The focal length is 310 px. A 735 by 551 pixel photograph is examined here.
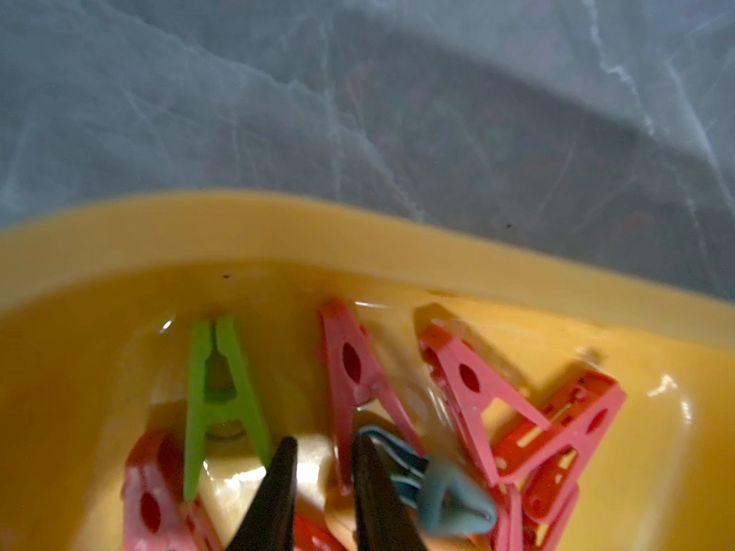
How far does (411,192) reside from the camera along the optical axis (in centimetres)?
10.3

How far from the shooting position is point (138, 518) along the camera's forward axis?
0.07 metres

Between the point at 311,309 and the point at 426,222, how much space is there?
1.86 inches

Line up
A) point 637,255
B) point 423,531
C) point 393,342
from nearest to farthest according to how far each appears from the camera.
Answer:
point 423,531, point 393,342, point 637,255

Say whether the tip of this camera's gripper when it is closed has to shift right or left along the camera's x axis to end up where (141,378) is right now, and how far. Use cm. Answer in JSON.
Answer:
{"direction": "left", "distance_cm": 5.1}

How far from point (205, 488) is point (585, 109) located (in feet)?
0.57

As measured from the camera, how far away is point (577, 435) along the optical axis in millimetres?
116

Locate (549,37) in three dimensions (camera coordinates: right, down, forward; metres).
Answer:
(0.060, -0.075, 0.112)

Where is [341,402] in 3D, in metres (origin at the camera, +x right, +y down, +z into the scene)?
(-0.008, 0.035, 0.091)

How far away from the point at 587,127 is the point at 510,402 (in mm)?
96

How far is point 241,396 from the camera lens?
0.08 m

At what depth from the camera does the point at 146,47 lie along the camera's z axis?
0.07m

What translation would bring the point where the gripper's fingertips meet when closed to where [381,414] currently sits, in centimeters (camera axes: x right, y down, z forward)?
(1.5, -0.9, 0.5)

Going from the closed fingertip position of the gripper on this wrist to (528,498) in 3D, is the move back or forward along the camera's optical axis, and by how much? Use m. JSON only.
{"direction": "forward", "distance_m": 0.024}

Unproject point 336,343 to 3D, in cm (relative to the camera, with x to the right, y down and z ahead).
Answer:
(-1.0, 1.9, 9.1)

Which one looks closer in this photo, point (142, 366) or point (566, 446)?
point (142, 366)

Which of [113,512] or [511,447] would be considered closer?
[113,512]

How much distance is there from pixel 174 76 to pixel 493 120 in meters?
0.10

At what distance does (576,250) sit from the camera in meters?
0.13

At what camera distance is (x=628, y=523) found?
0.490 ft

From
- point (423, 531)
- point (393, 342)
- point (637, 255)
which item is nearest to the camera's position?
point (423, 531)

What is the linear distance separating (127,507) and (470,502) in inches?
3.82

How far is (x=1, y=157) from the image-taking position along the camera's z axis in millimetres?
68

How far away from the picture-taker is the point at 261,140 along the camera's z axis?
0.284 feet

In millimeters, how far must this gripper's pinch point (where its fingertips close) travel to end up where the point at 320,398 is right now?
15

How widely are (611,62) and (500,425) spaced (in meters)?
0.13

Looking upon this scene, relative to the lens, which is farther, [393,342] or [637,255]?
[637,255]
